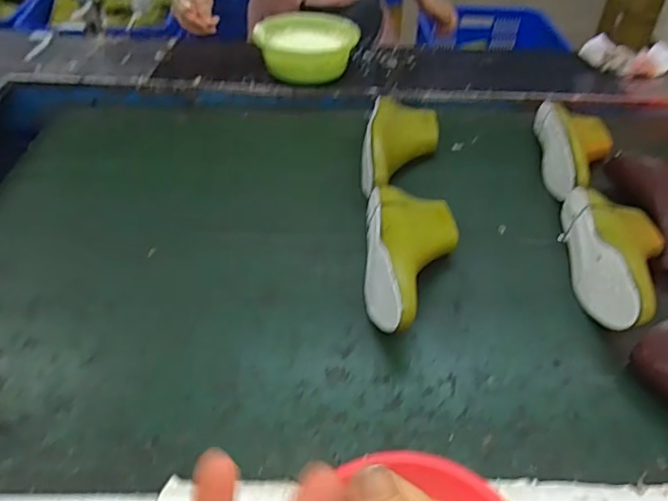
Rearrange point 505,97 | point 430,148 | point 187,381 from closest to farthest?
point 187,381 → point 430,148 → point 505,97

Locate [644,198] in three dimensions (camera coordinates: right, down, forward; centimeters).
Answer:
(45.7, -7.6, 80.0)

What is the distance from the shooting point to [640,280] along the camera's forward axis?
2.064ft

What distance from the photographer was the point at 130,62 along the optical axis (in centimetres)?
111.7

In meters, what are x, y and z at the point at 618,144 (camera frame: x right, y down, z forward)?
(0.556, -0.207, 1.067)

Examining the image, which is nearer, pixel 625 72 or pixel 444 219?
pixel 444 219

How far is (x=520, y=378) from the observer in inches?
24.34

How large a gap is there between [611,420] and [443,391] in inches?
7.07

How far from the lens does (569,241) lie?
773 millimetres

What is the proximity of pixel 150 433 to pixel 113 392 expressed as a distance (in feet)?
0.230

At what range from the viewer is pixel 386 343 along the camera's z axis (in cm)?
65.8

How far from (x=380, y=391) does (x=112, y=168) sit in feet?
1.914

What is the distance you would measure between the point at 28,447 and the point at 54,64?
803 mm

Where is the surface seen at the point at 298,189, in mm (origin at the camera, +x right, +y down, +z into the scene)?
(-54, -95, 876)

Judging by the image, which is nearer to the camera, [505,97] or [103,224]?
[103,224]

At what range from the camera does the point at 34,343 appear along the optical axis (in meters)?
0.664

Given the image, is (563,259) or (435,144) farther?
(435,144)

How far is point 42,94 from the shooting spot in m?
1.062

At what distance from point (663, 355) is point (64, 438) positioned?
2.080 ft

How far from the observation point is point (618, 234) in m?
0.691

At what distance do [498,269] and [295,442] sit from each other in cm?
36.2

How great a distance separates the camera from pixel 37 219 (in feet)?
2.720

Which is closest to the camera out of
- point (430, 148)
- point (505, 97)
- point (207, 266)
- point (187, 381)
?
point (187, 381)
